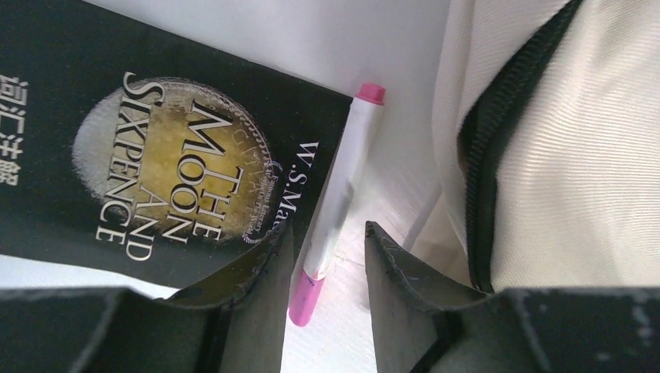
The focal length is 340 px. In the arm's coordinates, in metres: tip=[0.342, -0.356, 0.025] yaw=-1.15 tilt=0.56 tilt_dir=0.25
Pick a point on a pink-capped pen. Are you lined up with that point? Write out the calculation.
Pink-capped pen: at (343, 179)
Where the gripper would land: (327, 222)
Gap right in the image ≈ 0.007 m
Gap up in the image ≈ 0.021 m
Image right, in the arm's axes = (cos(yaw), sin(yaw)) = (cos(-1.15), sin(-1.15)) = (0.408, -0.913)
Image up, in the arm's axes = (-sin(yaw), cos(yaw)) = (0.913, 0.408)
Move = gap right × image right + gap up × image up = 0.007 × (0.408, -0.913) + 0.021 × (0.913, 0.408) = (0.022, 0.002) m
Goal = tip + move = (0.342, -0.356) + (0.022, 0.002) = (0.364, -0.354) m
Length of the move = √(0.022² + 0.002²) = 0.022 m
Lined up (within 0.02 m)? 0.022 ≥ 0.02, so no
